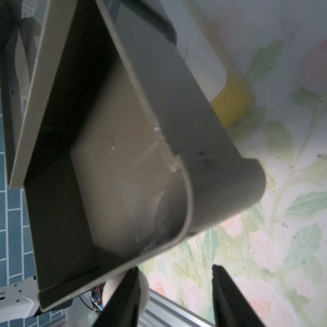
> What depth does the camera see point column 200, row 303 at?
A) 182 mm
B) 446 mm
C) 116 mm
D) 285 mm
D) 285 mm
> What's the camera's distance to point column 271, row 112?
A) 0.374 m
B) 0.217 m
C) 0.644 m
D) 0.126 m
B) 0.217 m
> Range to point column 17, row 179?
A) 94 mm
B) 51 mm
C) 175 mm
C) 175 mm
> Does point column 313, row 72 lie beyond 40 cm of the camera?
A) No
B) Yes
A) No
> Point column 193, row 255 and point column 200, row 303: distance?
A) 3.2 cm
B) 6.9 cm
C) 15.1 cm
B) 6.9 cm
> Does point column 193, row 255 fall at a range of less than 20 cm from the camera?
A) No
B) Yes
A) No
